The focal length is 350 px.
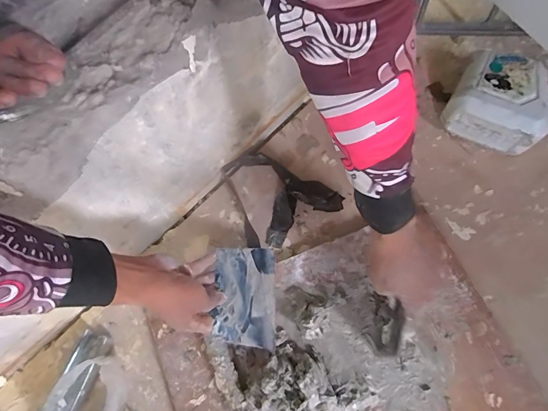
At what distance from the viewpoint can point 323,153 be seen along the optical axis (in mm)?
656

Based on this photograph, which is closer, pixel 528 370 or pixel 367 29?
pixel 367 29

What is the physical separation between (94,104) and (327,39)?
26.4 centimetres

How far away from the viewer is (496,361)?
51.3 centimetres

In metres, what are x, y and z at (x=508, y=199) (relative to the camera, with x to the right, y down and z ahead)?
(0.412, -0.010, 0.616)

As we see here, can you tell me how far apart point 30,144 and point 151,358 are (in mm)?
358

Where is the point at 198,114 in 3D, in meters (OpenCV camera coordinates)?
(-0.104, -0.125, 0.483)

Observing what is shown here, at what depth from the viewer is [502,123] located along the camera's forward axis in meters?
0.570

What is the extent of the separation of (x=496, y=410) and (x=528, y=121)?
0.439 meters

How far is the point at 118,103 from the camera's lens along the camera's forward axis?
0.387 meters

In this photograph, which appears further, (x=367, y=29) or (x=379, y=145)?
(x=379, y=145)

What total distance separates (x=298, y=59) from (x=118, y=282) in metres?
0.266

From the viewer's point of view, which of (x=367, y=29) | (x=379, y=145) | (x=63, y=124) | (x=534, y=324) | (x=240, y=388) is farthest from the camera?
(x=534, y=324)

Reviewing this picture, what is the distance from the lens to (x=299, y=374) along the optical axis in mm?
487

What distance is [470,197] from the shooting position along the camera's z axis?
0.619m

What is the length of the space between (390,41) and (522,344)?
529 millimetres

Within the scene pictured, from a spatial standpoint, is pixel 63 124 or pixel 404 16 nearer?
pixel 404 16

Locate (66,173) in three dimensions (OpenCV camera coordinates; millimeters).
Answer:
(-233, -36, 395)

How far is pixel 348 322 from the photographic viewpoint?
0.537m

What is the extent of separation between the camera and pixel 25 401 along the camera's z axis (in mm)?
538

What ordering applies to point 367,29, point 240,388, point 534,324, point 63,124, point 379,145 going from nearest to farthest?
point 367,29 < point 379,145 < point 63,124 < point 240,388 < point 534,324

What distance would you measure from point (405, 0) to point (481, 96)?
42.1cm

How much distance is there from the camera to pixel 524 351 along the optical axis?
531 mm
